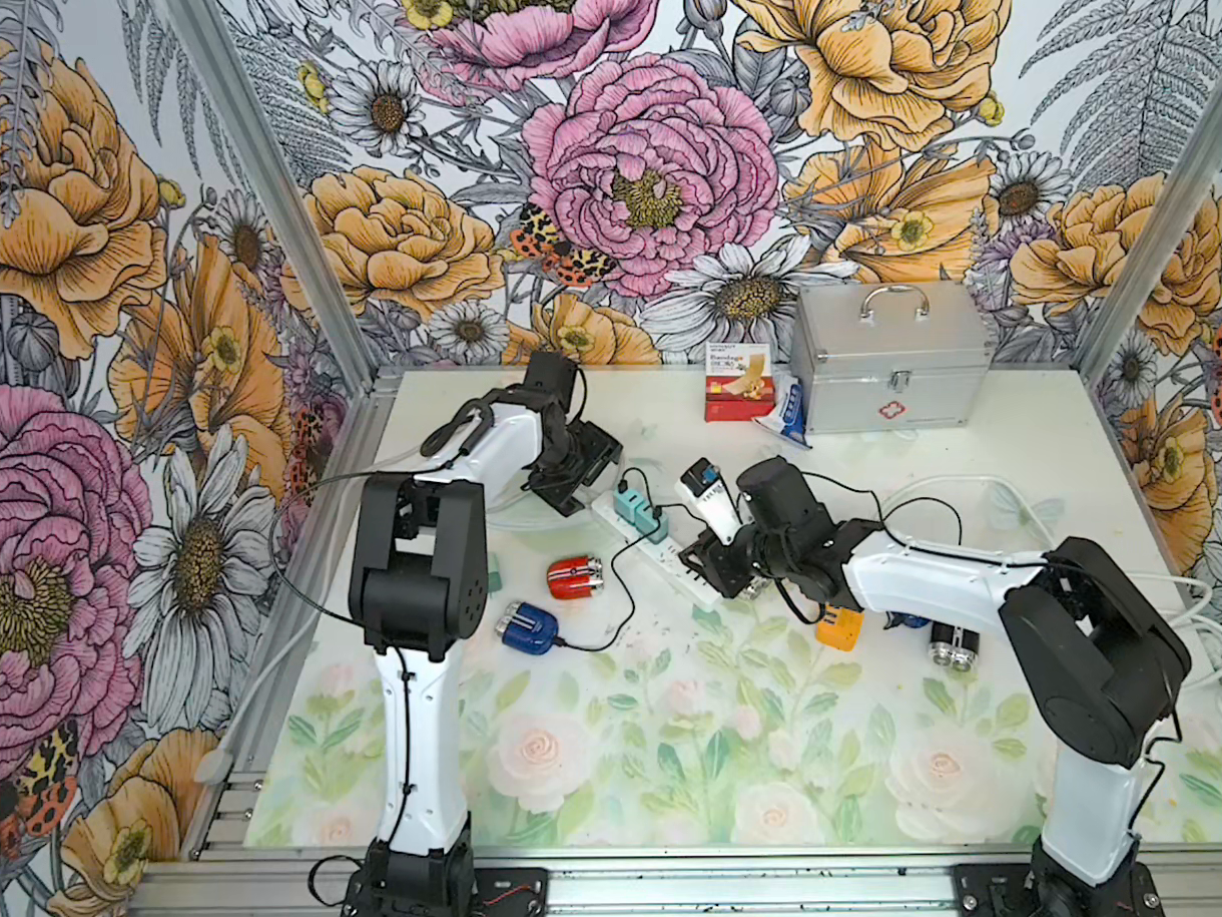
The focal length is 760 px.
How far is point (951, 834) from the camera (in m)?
0.804
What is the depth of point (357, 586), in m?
0.595
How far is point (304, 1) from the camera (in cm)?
84.9
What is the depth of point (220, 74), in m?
0.876
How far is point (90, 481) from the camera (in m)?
0.709
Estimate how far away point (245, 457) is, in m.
0.952
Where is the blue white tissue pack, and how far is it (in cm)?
(786, 419), 112.6 cm
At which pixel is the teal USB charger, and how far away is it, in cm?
(631, 507), 98.8 cm
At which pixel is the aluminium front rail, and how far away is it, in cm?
(314, 910), 75.2 cm
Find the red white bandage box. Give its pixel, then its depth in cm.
(739, 382), 116.9 cm
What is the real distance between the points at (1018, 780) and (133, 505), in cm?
97.4
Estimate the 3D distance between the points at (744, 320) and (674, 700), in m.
0.594
